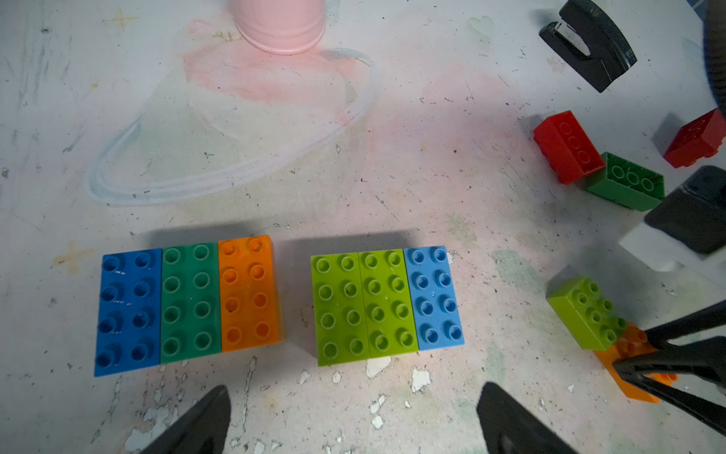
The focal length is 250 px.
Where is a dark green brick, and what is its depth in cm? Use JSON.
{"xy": [628, 180], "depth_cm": 24.6}
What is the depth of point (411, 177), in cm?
23.8
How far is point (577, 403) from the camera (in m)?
0.203
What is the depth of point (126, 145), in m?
0.211
